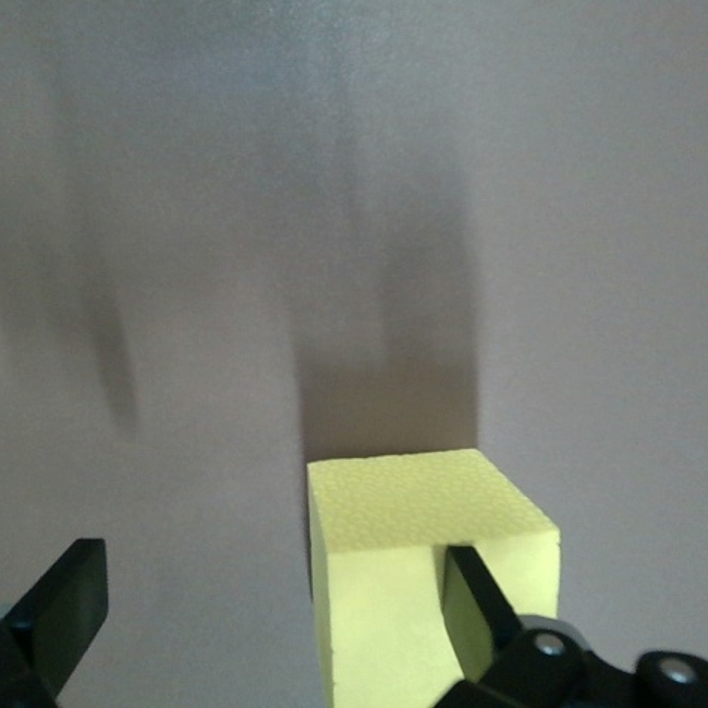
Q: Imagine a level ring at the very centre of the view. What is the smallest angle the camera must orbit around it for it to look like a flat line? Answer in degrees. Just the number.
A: 77
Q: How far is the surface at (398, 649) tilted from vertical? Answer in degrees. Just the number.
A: 89
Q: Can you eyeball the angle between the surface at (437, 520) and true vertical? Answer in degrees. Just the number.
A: 0
